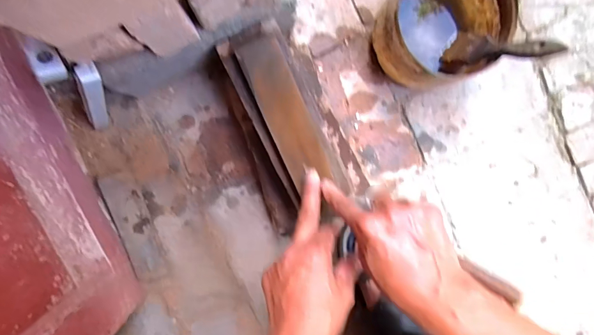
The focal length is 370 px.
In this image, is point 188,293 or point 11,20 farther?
point 188,293

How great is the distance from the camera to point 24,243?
45.1 cm

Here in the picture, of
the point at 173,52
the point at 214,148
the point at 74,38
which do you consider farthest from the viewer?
the point at 214,148

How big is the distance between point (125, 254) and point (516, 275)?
619mm

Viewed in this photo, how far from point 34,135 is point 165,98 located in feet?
0.56

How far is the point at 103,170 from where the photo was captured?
1.811ft

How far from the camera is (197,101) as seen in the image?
54.6cm

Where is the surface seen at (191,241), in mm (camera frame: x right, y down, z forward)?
(-163, 113, 568)

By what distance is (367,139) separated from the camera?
0.57 meters

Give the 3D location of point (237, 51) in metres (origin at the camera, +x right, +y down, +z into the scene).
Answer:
(-0.069, -0.135, 0.431)

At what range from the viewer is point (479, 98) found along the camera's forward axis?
0.58 meters

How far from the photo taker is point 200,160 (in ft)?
1.83

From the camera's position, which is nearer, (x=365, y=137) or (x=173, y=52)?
(x=173, y=52)

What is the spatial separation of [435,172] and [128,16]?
1.555 feet

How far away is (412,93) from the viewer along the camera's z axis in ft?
1.88

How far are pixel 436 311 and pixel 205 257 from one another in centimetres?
37.0

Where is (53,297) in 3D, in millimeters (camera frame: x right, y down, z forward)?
(-300, 160, 456)

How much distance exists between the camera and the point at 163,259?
557mm

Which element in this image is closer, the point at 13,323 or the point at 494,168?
the point at 13,323

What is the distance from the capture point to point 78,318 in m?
0.40

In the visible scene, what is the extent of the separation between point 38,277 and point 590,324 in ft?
2.77

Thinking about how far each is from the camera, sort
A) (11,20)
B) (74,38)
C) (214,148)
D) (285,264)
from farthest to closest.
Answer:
(214,148) > (285,264) > (74,38) > (11,20)

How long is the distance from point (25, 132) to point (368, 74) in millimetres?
479
